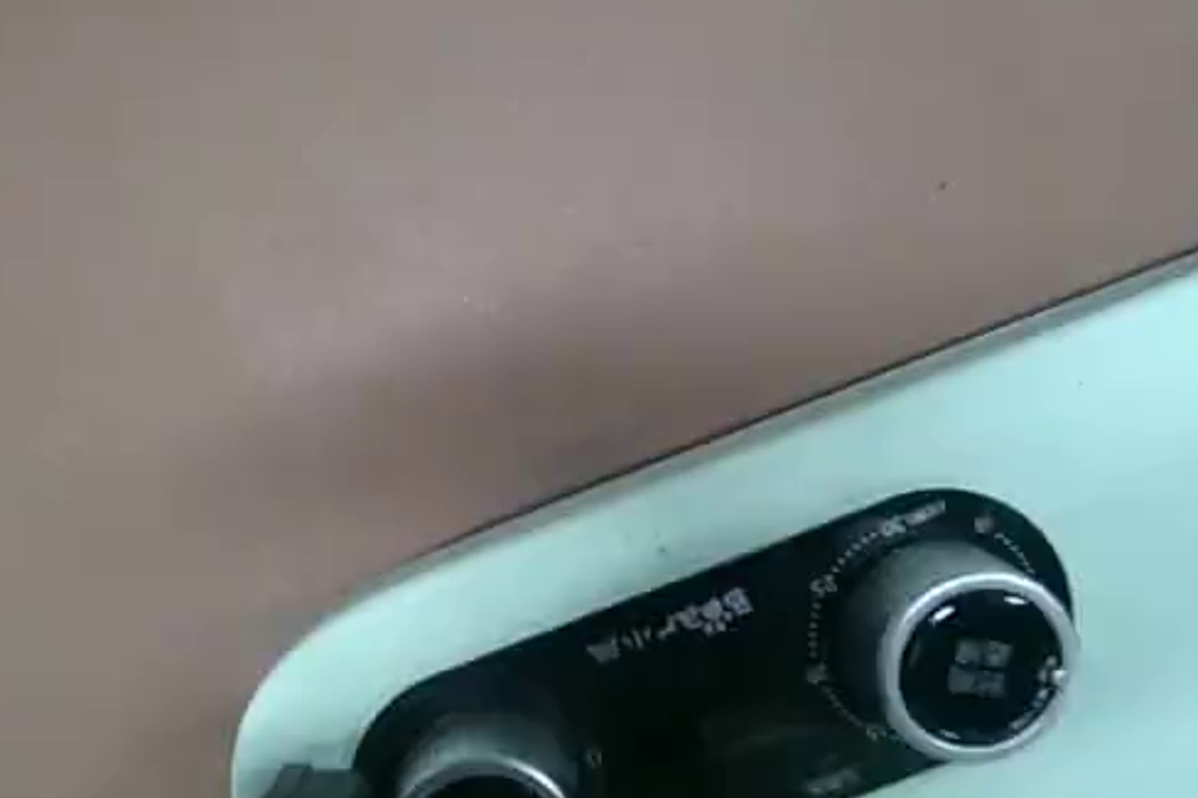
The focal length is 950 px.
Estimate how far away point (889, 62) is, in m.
0.20
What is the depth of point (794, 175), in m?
0.21
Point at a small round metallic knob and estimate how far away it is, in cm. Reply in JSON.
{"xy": [958, 646], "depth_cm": 14.8}
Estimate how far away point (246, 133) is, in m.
0.21
